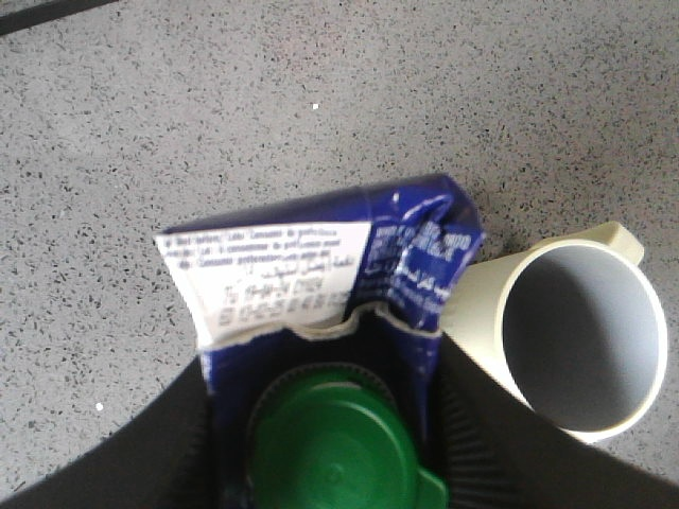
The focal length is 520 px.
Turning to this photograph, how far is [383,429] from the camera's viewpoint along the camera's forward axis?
3.37 inches

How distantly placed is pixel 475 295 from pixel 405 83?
6.65 inches

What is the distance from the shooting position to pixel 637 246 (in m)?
0.25

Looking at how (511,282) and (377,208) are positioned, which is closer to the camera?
(377,208)

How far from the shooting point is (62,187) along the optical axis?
11.12 inches

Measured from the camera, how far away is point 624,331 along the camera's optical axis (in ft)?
0.80

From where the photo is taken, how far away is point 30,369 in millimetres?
265

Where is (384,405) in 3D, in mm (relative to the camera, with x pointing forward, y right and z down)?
(87, 7, 29)

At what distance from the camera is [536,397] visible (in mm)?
266

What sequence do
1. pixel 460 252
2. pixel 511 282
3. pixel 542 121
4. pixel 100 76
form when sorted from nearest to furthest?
pixel 460 252 < pixel 511 282 < pixel 100 76 < pixel 542 121

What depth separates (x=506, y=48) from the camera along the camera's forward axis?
36.4 centimetres

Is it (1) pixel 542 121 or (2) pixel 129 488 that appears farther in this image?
(1) pixel 542 121

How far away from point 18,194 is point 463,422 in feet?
0.90

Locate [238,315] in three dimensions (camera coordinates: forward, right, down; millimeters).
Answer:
(86, -17, 14)

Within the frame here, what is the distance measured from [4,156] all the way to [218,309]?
0.26 metres

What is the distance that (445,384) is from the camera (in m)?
0.09

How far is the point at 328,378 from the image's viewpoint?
0.290 ft

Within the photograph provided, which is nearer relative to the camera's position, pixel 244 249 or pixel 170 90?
pixel 244 249

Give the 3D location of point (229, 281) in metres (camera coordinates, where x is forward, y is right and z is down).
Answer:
(0.081, -0.017, 0.008)

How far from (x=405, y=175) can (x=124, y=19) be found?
19.1 cm

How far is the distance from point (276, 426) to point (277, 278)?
24 mm

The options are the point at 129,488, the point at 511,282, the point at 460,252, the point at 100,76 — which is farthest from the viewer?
the point at 100,76
